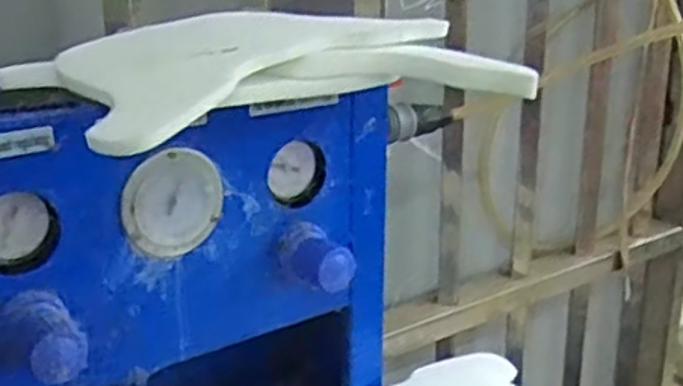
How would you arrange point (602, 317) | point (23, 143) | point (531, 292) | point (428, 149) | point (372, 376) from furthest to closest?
point (602, 317), point (531, 292), point (428, 149), point (372, 376), point (23, 143)

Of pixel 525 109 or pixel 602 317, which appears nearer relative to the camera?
pixel 525 109

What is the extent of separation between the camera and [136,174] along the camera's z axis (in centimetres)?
43.1

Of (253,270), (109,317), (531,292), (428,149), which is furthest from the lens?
(531,292)

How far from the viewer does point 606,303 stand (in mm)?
970

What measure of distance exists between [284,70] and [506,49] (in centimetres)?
40.4

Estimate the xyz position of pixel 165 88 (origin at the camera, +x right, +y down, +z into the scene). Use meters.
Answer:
(-0.081, -0.048, 0.393)

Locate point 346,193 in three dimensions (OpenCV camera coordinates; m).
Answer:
(0.003, 0.000, 0.523)

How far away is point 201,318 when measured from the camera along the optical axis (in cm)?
48.3

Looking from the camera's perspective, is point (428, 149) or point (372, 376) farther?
point (428, 149)

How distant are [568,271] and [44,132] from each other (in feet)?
2.163

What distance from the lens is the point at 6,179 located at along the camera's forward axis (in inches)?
15.47

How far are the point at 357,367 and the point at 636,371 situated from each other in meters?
0.610

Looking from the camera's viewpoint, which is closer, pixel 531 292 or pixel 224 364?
pixel 224 364

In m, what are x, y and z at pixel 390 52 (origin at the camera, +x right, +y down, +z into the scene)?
(0.026, -0.075, 0.459)

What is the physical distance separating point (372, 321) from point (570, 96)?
0.422 metres

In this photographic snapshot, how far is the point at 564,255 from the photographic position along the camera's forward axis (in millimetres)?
917

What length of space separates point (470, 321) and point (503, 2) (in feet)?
0.986

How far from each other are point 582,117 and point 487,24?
0.543 ft

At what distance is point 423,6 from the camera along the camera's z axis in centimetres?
73.2

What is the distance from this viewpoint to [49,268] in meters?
0.416

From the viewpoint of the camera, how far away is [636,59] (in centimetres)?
89.2

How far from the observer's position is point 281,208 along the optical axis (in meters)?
0.494
